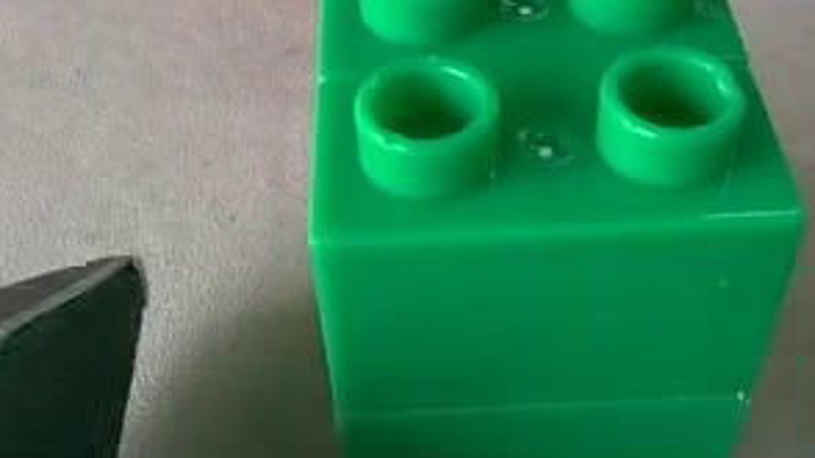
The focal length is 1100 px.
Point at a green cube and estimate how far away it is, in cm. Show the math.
Location: (561, 215)
Edge pixels: (310, 231), (803, 209)
Span in the image = sqrt((803 - 310)^2 + (231 - 209)^2) = 493 px
True span ≈ 3.4 cm
Depth = focal length * true span / span in the image = 1100 * 3.4 / 493 = 7.6 cm
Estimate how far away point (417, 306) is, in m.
0.078
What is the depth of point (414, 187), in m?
0.074
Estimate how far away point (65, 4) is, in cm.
15.3
